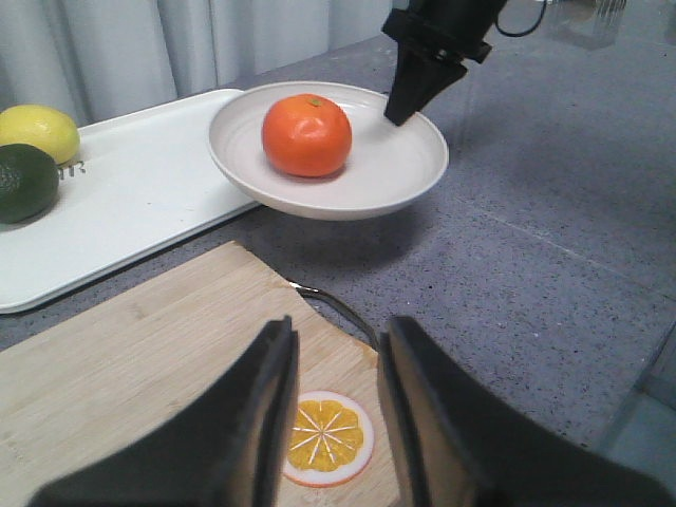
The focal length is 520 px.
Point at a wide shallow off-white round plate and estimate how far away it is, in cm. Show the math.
Location: (395, 164)
Edge pixels: (210, 136), (446, 166)
Size in pixels = √((446 − 210)² + (166 − 136)²) = 238 px
True size ≈ 18.9 cm
Depth = focal length × true size ÷ size in pixels = 520 × 18.9 ÷ 238 = 41.3 cm
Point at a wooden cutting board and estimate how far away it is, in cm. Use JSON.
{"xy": [99, 379], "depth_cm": 32.4}
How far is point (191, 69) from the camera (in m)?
0.736
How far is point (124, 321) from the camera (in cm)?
36.3
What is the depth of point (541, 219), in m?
0.489
